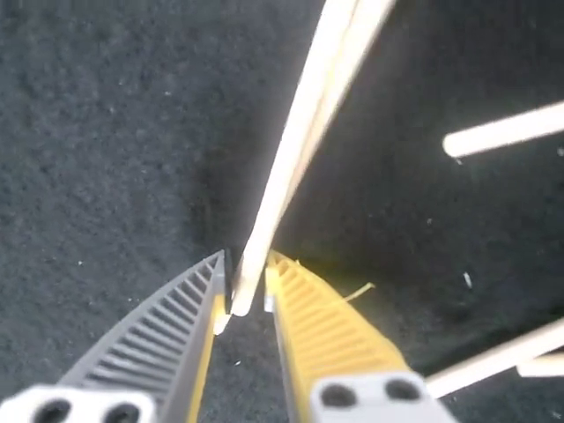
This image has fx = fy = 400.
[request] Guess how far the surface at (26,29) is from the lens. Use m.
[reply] 0.113 m
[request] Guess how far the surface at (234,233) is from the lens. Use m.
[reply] 0.118 m
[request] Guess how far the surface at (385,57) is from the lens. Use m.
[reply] 0.101 m
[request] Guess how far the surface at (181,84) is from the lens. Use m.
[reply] 0.108 m
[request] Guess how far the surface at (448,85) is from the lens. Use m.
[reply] 0.101 m
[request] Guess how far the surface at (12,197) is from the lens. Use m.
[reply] 0.126 m
